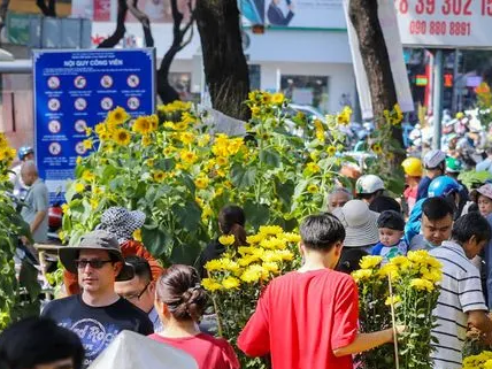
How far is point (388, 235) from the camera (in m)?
25.234
